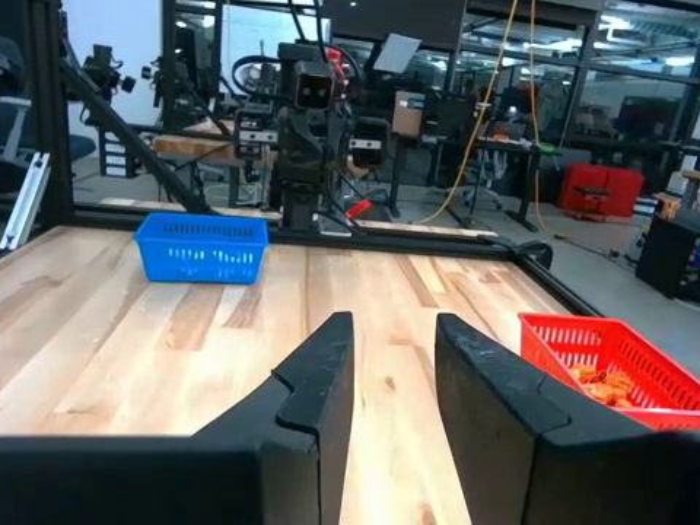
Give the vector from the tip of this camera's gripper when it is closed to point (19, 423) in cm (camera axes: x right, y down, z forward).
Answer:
(-24.0, 9.3, 22.0)

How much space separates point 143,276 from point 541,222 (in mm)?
4613

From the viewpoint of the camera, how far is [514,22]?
4.42 meters

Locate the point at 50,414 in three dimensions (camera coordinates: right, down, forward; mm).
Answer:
(-213, 108, 340)

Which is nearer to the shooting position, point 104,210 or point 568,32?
point 104,210

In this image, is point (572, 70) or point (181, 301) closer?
point (181, 301)

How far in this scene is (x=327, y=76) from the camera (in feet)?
1.81

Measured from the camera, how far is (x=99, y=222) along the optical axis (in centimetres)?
72.3

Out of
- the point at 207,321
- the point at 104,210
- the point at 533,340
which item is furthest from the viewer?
the point at 104,210

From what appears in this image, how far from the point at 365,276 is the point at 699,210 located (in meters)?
3.91

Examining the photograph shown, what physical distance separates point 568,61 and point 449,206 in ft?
6.16

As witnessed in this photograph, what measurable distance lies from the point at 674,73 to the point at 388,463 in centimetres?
601.1

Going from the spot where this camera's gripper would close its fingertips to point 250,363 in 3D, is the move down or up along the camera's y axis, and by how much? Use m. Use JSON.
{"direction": "down", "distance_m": 0.073}

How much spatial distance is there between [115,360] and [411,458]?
262 millimetres

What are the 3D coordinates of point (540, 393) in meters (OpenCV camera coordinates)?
(0.028, 0.019, 0.070)

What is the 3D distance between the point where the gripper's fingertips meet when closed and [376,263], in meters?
0.61

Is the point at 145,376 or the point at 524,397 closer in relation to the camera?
the point at 524,397

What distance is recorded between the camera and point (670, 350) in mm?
2363

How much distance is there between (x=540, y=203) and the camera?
5.13 meters

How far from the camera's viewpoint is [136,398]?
14.46 inches

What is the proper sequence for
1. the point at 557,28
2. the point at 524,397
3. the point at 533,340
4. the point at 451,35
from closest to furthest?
the point at 524,397, the point at 533,340, the point at 451,35, the point at 557,28

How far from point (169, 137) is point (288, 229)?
4.048 ft

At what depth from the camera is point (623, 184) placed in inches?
195.92

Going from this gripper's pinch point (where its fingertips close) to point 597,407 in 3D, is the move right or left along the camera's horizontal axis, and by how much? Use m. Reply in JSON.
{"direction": "right", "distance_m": 0.022}

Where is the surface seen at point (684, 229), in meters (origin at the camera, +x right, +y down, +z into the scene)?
(2.177, -0.214, 3.038)

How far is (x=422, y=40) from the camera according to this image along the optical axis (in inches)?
164.84

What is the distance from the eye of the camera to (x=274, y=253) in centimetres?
70.9
